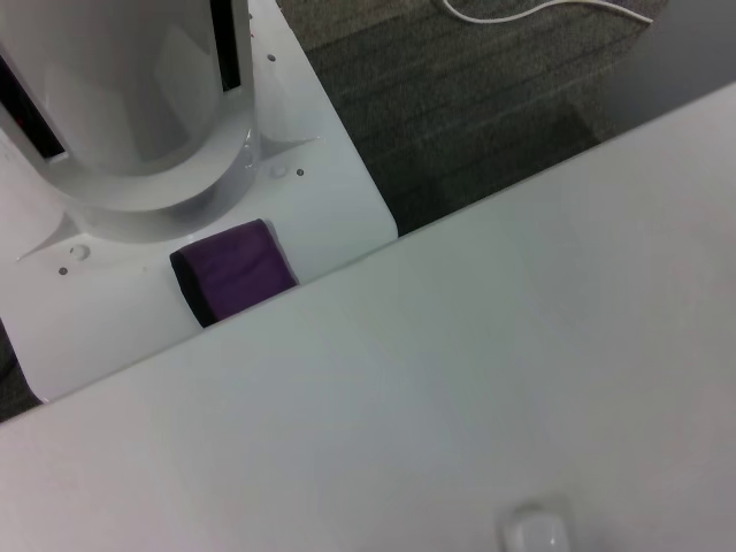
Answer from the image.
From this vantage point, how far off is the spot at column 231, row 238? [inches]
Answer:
approximately 27.6 in
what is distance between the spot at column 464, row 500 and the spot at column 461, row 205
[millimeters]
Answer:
approximately 852 mm
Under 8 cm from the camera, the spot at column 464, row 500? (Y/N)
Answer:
N
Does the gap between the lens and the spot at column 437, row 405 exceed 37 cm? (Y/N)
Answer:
N
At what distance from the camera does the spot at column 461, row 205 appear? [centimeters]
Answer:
approximately 102.0 cm
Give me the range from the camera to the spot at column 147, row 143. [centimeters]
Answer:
approximately 57.7 cm
